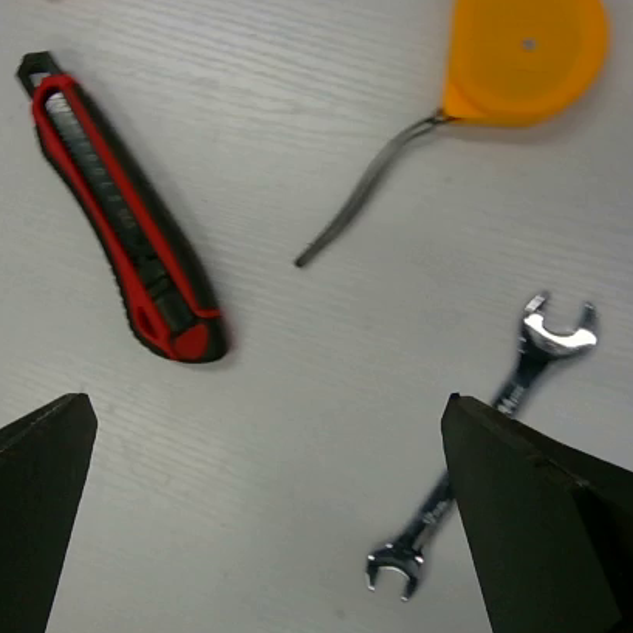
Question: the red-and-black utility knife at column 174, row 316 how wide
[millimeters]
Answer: about 31 mm

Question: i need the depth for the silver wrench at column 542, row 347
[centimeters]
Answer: about 24.4 cm

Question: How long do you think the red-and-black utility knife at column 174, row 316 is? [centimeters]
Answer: about 15.4 cm

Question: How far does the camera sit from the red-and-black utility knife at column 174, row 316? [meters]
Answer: about 0.259 m

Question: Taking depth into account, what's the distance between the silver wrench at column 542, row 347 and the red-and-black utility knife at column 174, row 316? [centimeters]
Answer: about 15.1 cm

